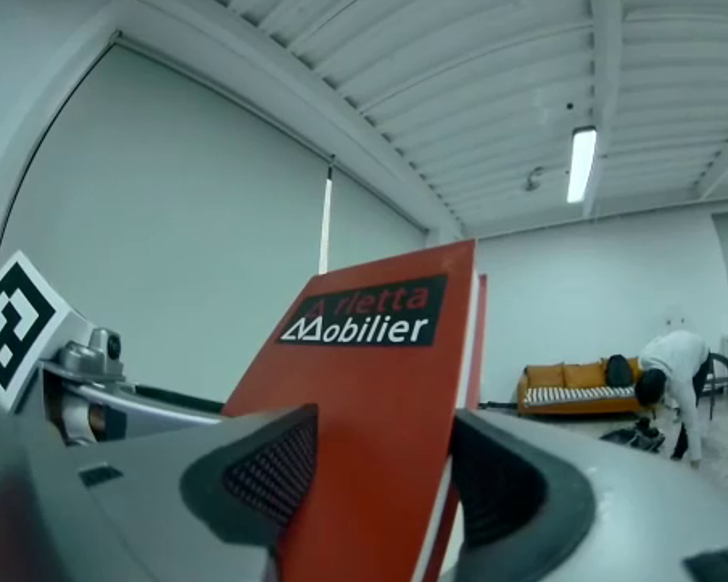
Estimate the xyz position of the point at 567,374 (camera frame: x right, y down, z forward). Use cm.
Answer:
(260.4, 110.0, 242.2)

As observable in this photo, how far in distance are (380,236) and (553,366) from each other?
2868 mm

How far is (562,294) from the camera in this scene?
9.205 feet

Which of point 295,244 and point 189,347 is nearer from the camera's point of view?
point 189,347

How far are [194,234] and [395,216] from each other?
202.4 cm

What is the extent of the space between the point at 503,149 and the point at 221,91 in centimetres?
240.4

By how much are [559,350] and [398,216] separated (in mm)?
2874

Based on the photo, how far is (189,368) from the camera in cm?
99.4

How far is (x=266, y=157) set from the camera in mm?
1424

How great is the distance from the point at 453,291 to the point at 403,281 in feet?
0.09

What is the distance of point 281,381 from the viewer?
0.13 meters

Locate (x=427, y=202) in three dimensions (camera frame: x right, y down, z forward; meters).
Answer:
(0.748, -1.062, 2.728)

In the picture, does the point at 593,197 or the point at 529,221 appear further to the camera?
the point at 529,221

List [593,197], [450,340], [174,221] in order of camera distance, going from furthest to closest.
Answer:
[593,197]
[174,221]
[450,340]

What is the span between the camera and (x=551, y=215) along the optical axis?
2892mm

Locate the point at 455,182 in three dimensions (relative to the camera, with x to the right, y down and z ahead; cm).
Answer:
(107.1, -129.9, 262.9)

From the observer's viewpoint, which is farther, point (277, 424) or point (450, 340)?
point (450, 340)

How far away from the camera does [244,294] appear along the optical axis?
1.26 meters

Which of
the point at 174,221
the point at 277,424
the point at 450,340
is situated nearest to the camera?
the point at 277,424

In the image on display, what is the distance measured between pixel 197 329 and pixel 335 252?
109.4 centimetres

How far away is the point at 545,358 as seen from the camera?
2.83m

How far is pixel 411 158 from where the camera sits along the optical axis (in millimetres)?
2278

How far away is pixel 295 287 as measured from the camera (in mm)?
1531
